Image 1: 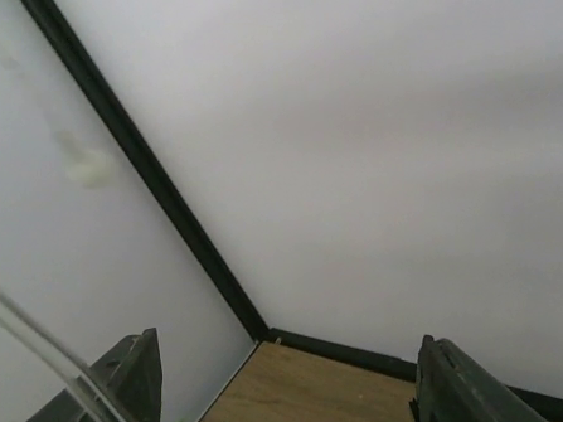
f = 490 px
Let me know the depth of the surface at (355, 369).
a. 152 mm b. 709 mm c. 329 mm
b
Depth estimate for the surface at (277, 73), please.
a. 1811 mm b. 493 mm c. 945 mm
b
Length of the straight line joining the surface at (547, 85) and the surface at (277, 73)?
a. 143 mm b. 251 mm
b
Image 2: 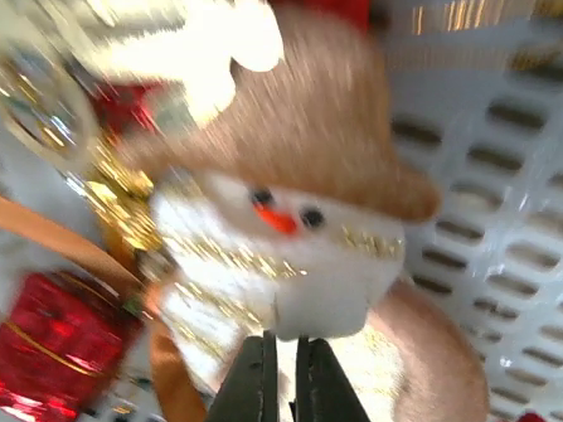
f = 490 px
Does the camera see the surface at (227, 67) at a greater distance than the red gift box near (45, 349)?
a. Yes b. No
b
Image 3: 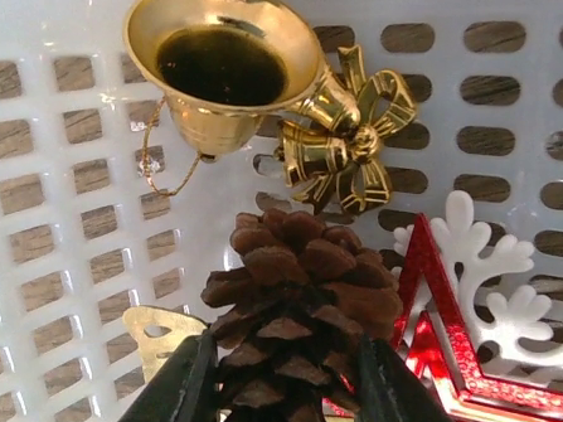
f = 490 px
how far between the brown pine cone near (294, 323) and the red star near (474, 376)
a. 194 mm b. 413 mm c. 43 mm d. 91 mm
c
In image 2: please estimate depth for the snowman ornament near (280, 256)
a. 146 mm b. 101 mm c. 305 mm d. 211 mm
b
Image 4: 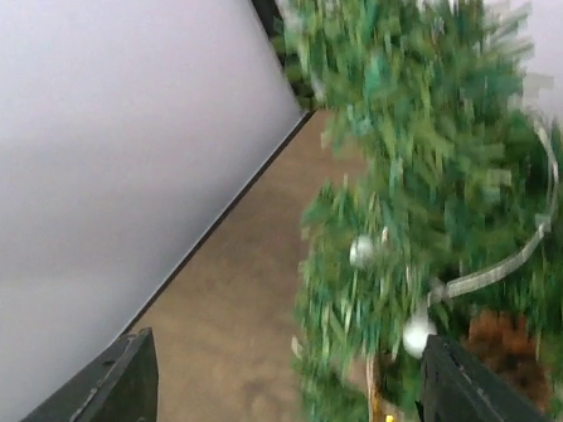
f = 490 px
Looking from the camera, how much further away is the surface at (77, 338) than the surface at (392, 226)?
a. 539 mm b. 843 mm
a
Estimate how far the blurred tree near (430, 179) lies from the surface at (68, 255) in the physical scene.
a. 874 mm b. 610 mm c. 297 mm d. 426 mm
b
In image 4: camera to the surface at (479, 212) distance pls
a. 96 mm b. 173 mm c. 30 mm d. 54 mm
b
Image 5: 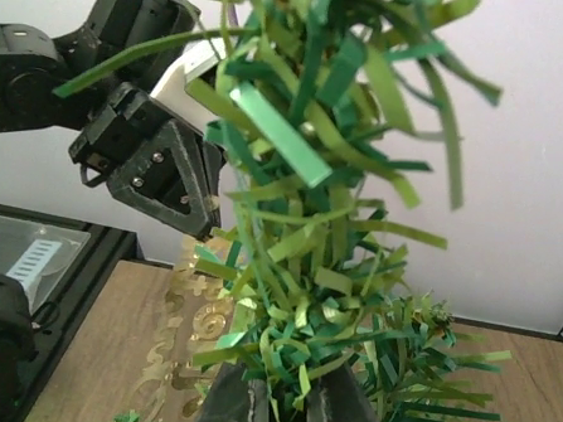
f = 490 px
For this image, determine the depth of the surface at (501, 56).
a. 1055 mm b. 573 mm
b
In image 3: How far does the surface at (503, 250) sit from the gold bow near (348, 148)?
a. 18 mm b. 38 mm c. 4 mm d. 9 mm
b
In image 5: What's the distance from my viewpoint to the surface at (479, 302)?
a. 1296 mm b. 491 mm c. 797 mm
c
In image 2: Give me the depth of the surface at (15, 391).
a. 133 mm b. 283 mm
a
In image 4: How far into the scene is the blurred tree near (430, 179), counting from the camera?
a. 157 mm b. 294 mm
a
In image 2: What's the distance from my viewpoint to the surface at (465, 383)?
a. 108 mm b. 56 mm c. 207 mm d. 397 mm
a
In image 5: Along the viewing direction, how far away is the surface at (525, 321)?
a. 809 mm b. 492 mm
a
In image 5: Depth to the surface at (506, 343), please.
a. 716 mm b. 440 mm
a
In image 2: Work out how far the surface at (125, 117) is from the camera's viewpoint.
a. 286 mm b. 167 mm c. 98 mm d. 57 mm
c
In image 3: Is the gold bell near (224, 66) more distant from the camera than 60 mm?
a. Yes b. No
a
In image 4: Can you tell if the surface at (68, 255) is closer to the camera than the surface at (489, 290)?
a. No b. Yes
a
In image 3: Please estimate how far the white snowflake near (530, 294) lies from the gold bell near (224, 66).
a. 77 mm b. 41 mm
a
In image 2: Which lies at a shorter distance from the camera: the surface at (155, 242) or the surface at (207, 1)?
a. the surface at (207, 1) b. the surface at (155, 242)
a
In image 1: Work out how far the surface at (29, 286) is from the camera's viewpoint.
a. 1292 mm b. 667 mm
b
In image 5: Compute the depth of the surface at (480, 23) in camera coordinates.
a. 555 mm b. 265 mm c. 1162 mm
a
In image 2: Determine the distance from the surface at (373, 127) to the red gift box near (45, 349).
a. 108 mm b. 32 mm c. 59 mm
a
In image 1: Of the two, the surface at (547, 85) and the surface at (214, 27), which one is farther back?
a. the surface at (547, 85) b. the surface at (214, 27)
b
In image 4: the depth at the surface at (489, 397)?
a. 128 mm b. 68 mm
b
